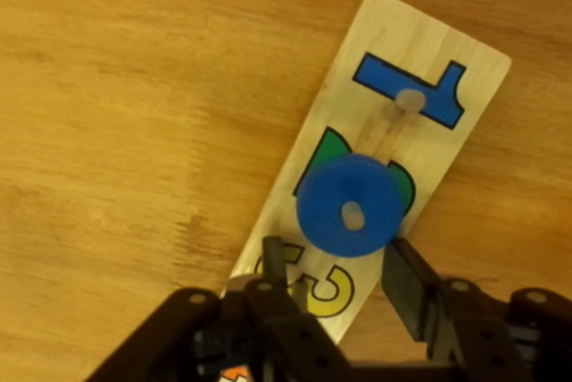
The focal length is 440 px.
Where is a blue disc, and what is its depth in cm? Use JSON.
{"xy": [351, 178], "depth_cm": 15.3}
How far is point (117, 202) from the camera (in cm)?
18.5
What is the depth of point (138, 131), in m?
0.174
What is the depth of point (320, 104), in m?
0.162
